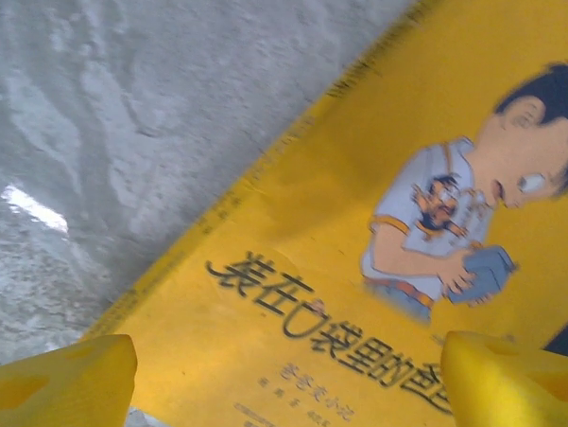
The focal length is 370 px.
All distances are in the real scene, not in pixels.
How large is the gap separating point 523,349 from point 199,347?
88 mm

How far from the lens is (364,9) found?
0.111 m

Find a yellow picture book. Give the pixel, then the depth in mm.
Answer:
(352, 272), 125 mm

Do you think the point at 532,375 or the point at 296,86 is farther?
the point at 296,86

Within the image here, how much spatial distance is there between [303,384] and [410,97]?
0.344 ft

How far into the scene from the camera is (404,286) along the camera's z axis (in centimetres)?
13.3

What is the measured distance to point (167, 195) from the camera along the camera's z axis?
0.114 metres

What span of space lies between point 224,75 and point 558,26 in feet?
0.349

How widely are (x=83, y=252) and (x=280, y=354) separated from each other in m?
0.072

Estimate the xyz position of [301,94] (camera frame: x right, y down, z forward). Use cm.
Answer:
(0.6, -3.7, 11.5)

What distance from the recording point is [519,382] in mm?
65

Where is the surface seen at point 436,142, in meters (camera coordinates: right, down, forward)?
(0.049, -0.023, 0.118)

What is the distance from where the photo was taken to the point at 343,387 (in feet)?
0.461

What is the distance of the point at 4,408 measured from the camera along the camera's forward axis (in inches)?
2.39

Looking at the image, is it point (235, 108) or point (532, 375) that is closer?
point (532, 375)

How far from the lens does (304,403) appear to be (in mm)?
138

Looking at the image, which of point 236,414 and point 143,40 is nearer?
point 143,40

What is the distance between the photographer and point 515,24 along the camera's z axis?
11.3 cm
